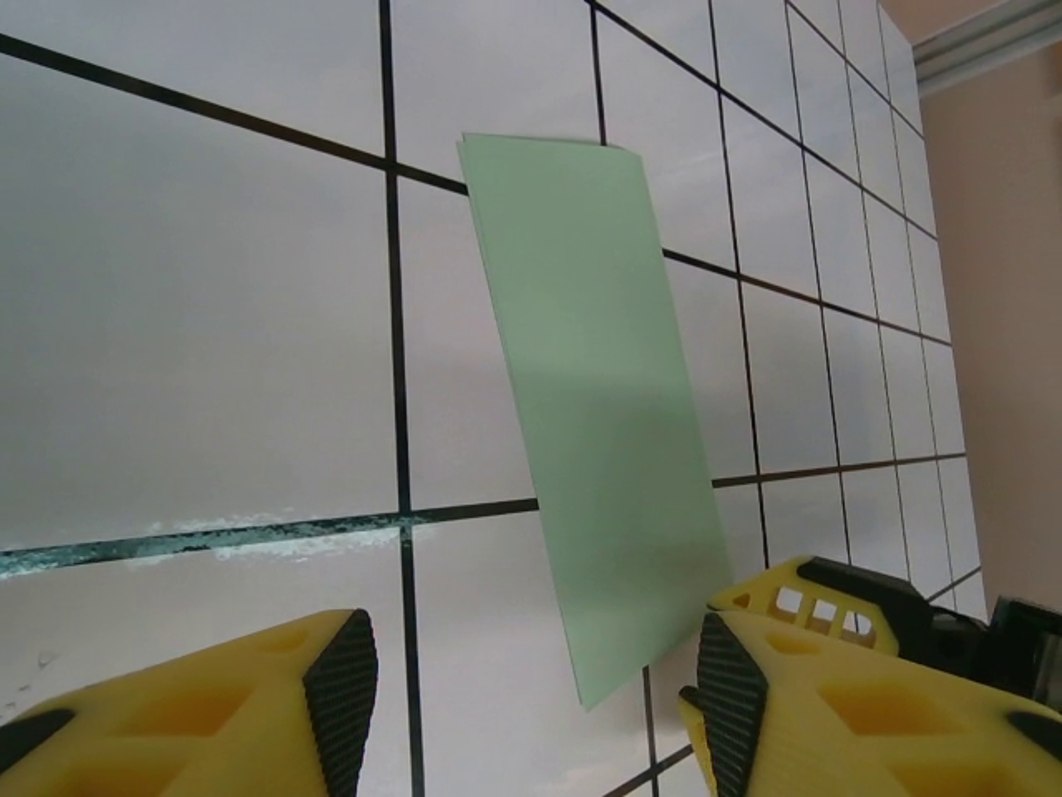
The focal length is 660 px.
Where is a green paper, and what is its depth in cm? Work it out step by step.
Pixel: (561, 208)
Endpoints: (547, 141), (660, 655)
Span in the image = sqrt((660 - 547)^2 + (655 - 141)^2) = 526 px
Physical span ≈ 19.5 cm
Depth = focal length * physical span / span in the image = 660 * 19.5 / 526 = 24.5 cm
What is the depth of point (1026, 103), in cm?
62.2
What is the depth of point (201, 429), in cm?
14.4
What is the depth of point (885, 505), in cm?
43.0
